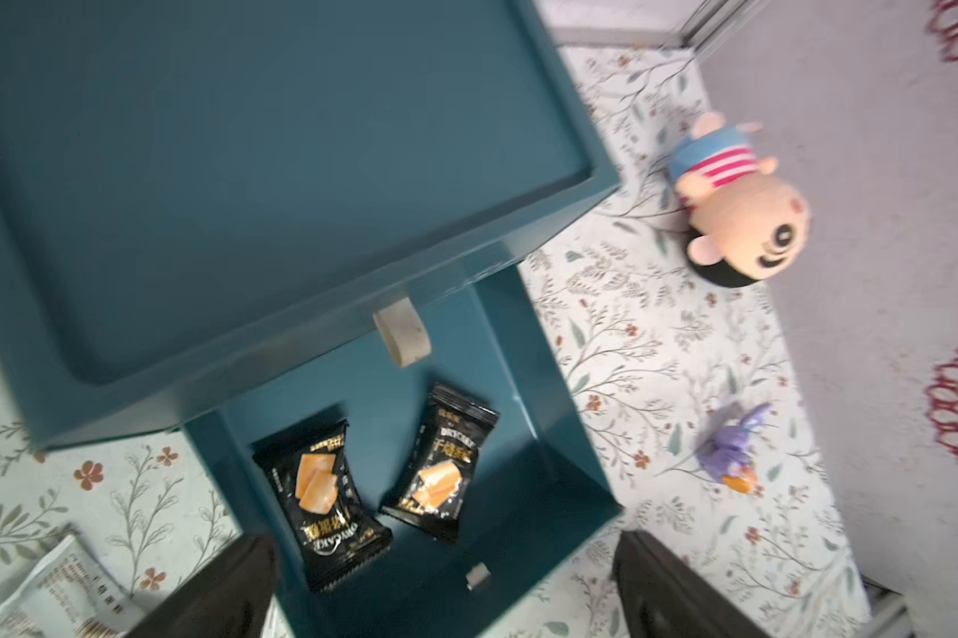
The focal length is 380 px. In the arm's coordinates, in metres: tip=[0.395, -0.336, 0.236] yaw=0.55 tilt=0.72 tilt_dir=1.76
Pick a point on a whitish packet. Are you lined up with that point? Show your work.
Whitish packet: pixel (71, 605)
Going straight down, the gripper lands at: (381, 469)
Offset right in the picture: about -0.176 m
Offset up in the picture: about -0.074 m
Picture right, in the arm's axes = (cos(yaw), sin(yaw)) = (cos(0.55), sin(0.55)) = (0.853, 0.523)
Picture up, in the arm's axes = (-sin(yaw), cos(yaw)) = (-0.523, 0.853)
Move = offset right * picture right + offset up * picture up = -0.176 * (0.853, 0.523) + (-0.074) * (-0.523, 0.853) = (-0.111, -0.155) m
Goal = tip + move = (0.395, -0.336) + (-0.111, -0.155) = (0.284, -0.491) m
Distance to move = sqrt((-0.111)^2 + (-0.155)^2) = 0.191 m
Lined up (within 0.02 m)? 0.191 >= 0.02, so no
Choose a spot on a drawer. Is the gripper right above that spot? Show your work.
Drawer: pixel (392, 624)
Going straight down, the gripper lands at: (381, 469)
Offset right in the picture: about 0.009 m
Offset up in the picture: about -0.083 m
Picture right, in the arm's axes = (cos(yaw), sin(yaw)) = (cos(0.55), sin(0.55)) = (0.853, 0.523)
Picture up, in the arm's axes = (-sin(yaw), cos(yaw)) = (-0.523, 0.853)
Move = offset right * picture right + offset up * picture up = 0.009 * (0.853, 0.523) + (-0.083) * (-0.523, 0.853) = (0.051, -0.066) m
Goal = tip + move = (0.395, -0.336) + (0.051, -0.066) = (0.446, -0.402) m
Distance to move = sqrt(0.051^2 + (-0.066)^2) = 0.083 m
Lined up (within 0.02 m)? 0.083 >= 0.02, so no
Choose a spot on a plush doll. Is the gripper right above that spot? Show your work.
Plush doll: pixel (748, 232)
Going straight down, the gripper lands at: (381, 469)
Offset right in the picture: about 0.352 m
Offset up in the picture: about 0.198 m
Picture right, in the arm's axes = (cos(yaw), sin(yaw)) = (cos(0.55), sin(0.55)) = (0.853, 0.523)
Picture up, in the arm's axes = (-sin(yaw), cos(yaw)) = (-0.523, 0.853)
Move = offset right * picture right + offset up * picture up = 0.352 * (0.853, 0.523) + 0.198 * (-0.523, 0.853) = (0.197, 0.353) m
Goal = tip + move = (0.395, -0.336) + (0.197, 0.353) = (0.592, 0.017) m
Distance to move = sqrt(0.197^2 + 0.353^2) = 0.404 m
Lined up (within 0.02 m)? 0.404 >= 0.02, so no
